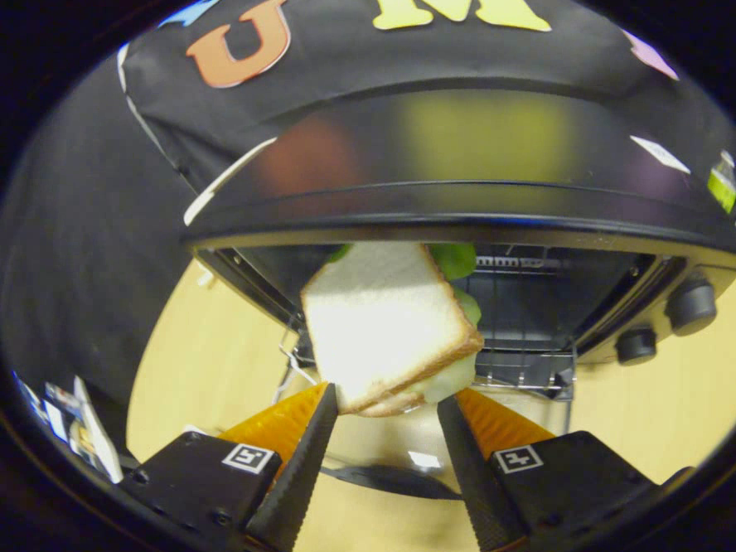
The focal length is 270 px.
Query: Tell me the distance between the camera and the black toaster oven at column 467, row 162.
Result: 92 millimeters
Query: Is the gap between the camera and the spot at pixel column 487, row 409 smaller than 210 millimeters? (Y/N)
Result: Y
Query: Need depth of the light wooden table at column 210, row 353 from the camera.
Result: 323 millimeters
